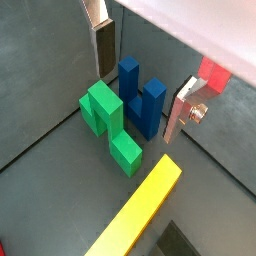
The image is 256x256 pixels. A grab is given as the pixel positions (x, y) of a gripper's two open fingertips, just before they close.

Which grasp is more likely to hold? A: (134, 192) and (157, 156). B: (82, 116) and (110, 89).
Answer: B

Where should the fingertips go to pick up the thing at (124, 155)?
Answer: [[81, 118], [120, 95]]

